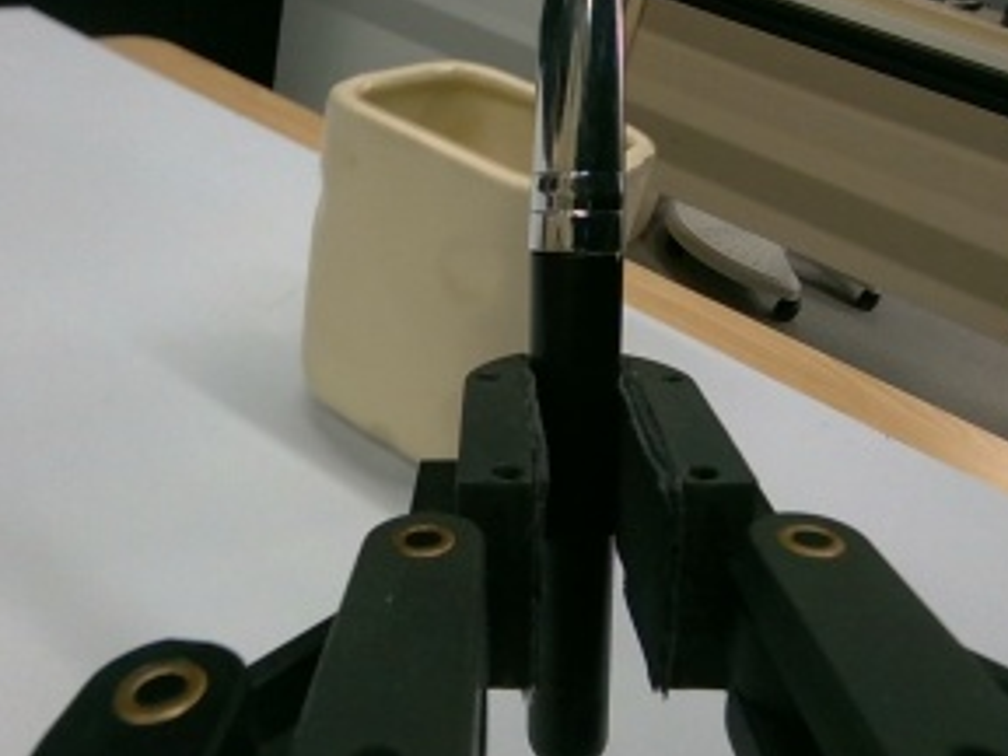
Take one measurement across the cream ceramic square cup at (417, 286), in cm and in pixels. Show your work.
Real span ≈ 12.3 cm
Edges: (412, 456), (425, 64)
Span in pixels = √((425 - 412)² + (456 - 64)²) = 392 px
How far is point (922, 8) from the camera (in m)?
1.07
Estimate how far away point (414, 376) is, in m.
0.22
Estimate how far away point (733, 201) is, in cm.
137.3
